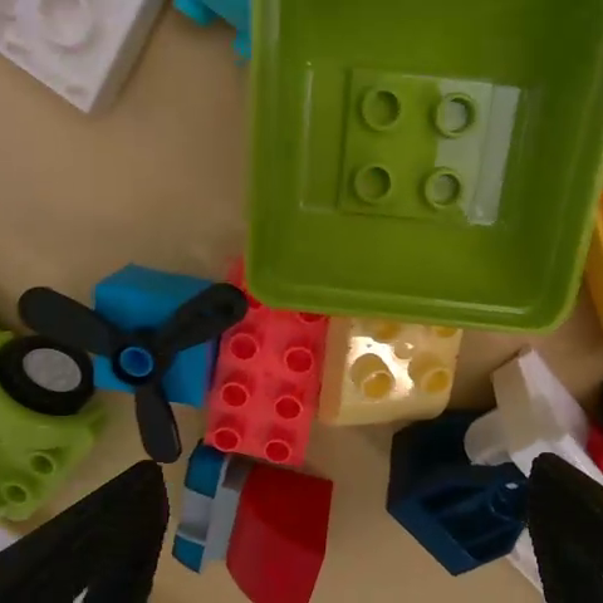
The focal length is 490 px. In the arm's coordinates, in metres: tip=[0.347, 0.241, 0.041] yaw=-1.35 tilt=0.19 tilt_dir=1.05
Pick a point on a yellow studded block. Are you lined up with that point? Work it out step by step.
Yellow studded block: at (388, 371)
Spot straight below the gripper: (366, 390)
Gap right in the image ≈ 0.006 m
Gap up in the image ≈ 0.005 m
Image right, in the arm's axes = (cos(yaw), sin(yaw)) = (cos(-1.35), sin(-1.35)) = (0.219, -0.976)
Image up, in the arm's axes = (-sin(yaw), cos(yaw)) = (0.976, 0.219)
Move = gap right × image right + gap up × image up = 0.006 × (0.219, -0.976) + 0.005 × (0.976, 0.219) = (0.006, -0.005) m
Goal = tip + move = (0.347, 0.241) + (0.006, -0.005) = (0.353, 0.236) m
Distance to move = √(0.006² + (-0.005)²) = 0.008 m
Lined up (within 0.02 m)? 0.008 < 0.02, so yes
